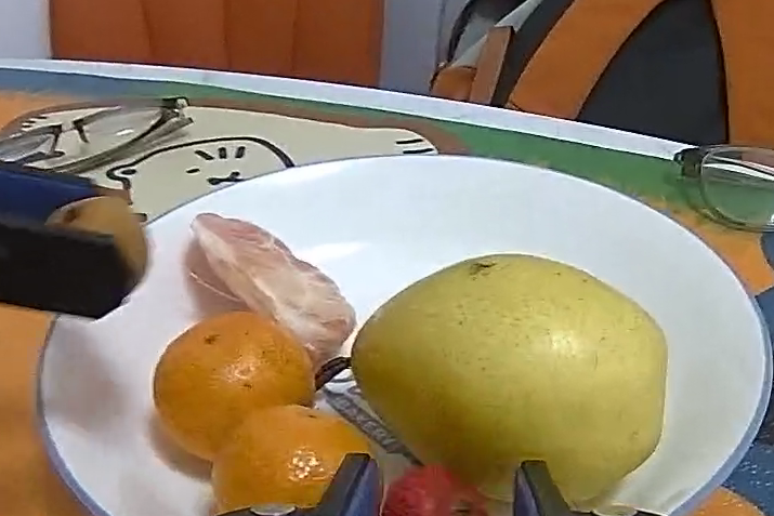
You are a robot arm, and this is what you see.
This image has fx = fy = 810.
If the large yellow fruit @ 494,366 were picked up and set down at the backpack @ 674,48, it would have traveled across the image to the right.
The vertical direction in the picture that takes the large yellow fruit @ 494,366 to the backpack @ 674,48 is up.
